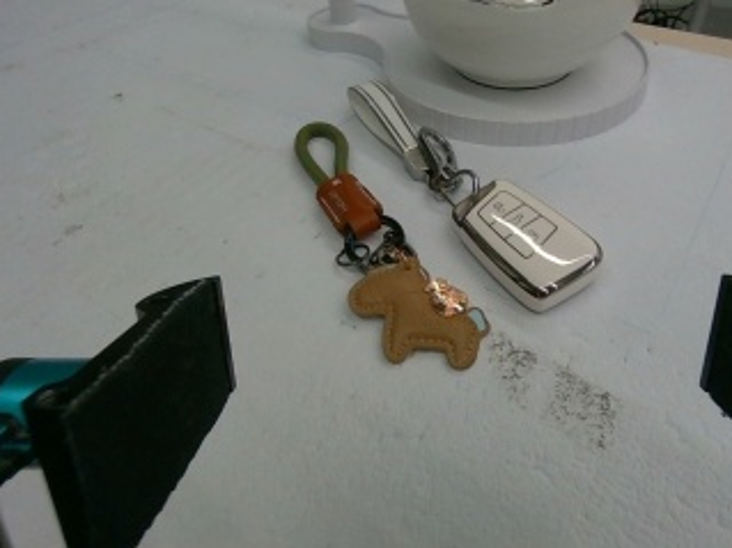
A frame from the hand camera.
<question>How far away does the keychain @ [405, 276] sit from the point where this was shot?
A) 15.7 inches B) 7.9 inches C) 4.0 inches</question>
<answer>B)</answer>
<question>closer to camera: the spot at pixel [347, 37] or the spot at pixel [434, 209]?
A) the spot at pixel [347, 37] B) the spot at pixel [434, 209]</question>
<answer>B)</answer>
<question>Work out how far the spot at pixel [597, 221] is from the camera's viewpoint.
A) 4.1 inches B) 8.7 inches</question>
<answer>B)</answer>
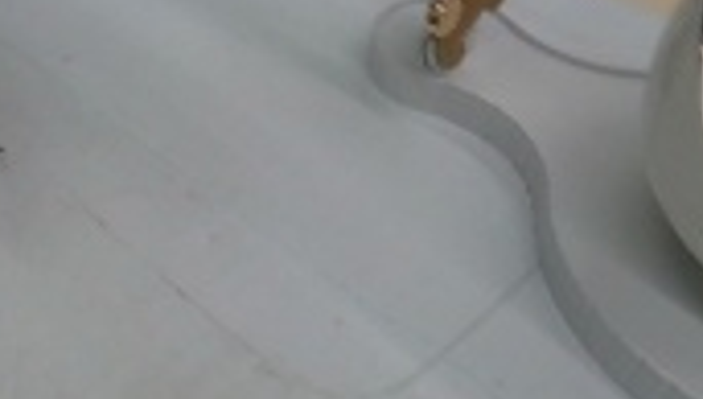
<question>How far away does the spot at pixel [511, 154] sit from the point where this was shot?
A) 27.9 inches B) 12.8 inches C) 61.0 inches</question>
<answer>B)</answer>
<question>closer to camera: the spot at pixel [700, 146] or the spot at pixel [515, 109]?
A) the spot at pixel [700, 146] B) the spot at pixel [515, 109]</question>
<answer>A)</answer>
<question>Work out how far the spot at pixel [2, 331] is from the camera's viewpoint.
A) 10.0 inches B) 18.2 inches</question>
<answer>A)</answer>
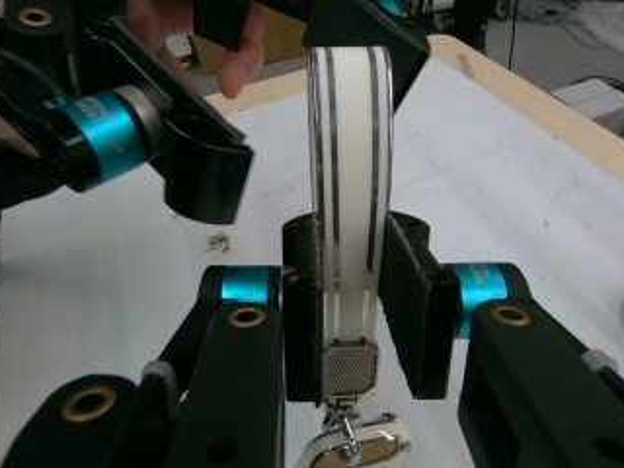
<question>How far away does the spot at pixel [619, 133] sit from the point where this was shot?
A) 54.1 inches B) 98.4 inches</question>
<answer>A)</answer>
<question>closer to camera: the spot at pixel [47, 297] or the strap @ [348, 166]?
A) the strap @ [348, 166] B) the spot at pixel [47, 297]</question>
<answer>A)</answer>
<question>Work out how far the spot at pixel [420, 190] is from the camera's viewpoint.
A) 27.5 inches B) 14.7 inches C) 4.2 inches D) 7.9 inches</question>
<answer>B)</answer>
